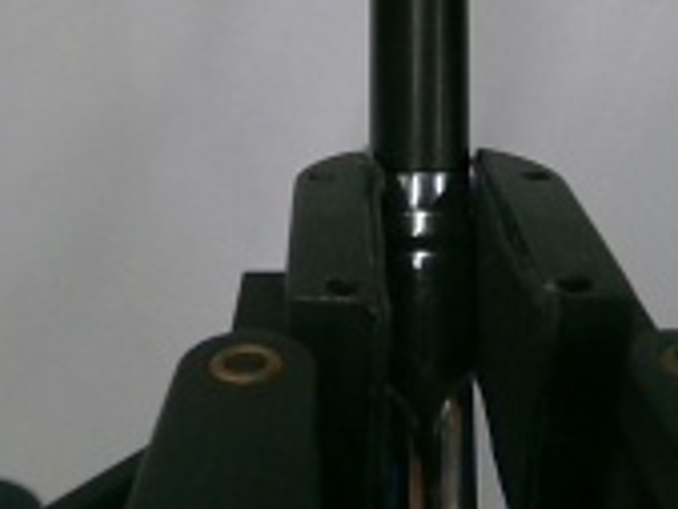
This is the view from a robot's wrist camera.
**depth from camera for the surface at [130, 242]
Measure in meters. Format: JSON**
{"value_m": 0.170}

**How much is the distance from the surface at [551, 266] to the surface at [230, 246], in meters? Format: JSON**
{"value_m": 0.103}

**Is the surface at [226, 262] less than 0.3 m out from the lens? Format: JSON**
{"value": true}

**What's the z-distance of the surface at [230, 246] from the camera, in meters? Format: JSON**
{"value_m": 0.170}

